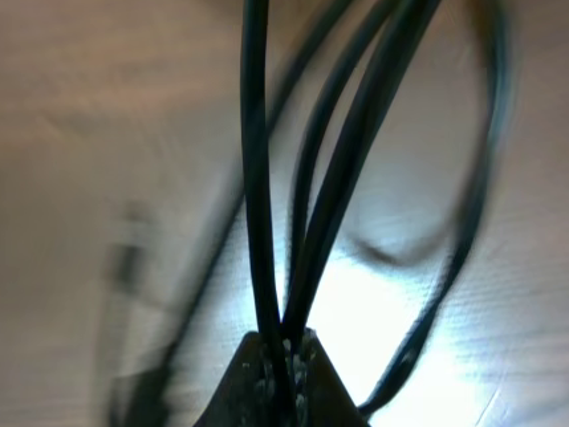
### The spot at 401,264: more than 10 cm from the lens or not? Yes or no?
Yes

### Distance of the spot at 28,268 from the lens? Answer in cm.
23.5

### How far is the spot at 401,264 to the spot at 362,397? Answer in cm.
7.9

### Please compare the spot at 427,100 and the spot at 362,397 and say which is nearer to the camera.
spot at 427,100

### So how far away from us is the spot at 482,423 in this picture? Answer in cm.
22.6

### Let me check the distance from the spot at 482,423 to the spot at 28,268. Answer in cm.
25.9

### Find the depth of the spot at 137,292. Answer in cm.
23.0

